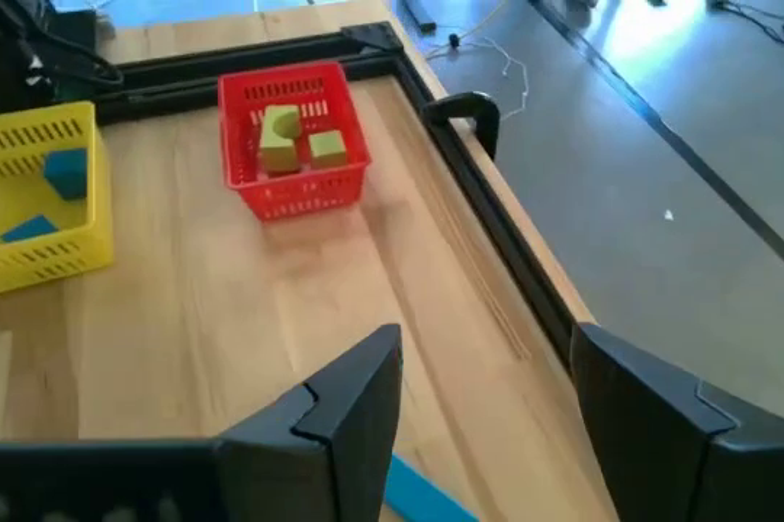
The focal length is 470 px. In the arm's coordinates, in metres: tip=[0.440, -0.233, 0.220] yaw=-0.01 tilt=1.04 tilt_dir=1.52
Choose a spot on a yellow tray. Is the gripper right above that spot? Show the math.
Yellow tray: at (39, 248)
Going straight down, the gripper lands: below the picture
Offset right in the picture ≈ -0.288 m
Offset up in the picture ≈ 0.157 m
Picture right, in the arm's axes = (cos(yaw), sin(yaw)) = (cos(-0.01), sin(-0.01)) = (1.000, -0.010)
Picture up, in the arm's axes = (-sin(yaw), cos(yaw)) = (0.010, 1.000)
Move = offset right · picture right + offset up · picture up = -0.288 · (1.000, -0.010) + 0.157 · (0.010, 1.000) = (-0.286, 0.160) m
Target = tip + move = (0.440, -0.233) + (-0.286, 0.160) = (0.154, -0.073) m
Length of the move = √((-0.286)² + 0.160²) = 0.328 m
Lined up (within 0.02 m)? 0.328 ≥ 0.02, so no
